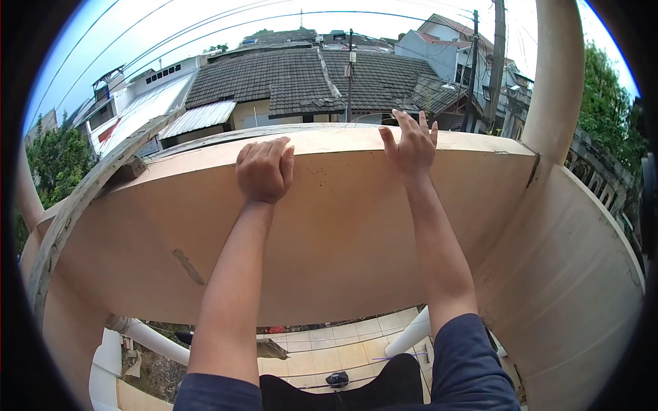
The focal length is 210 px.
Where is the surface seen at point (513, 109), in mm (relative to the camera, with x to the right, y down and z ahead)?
(2501, -1364, 1906)

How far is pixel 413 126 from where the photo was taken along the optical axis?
1.273ft

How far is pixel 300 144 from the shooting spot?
0.408m

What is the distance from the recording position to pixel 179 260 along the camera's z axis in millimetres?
493

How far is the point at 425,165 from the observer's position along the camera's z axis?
0.382 metres

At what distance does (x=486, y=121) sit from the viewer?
2948 mm

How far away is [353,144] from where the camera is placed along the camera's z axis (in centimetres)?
40.7

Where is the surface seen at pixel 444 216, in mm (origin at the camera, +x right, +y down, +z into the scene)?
(202, 19, 356)

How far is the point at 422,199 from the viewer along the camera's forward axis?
14.43 inches

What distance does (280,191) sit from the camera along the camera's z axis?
365 millimetres

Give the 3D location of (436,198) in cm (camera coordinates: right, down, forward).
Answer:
(19.2, -1.5, 36.8)

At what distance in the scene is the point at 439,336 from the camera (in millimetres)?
257
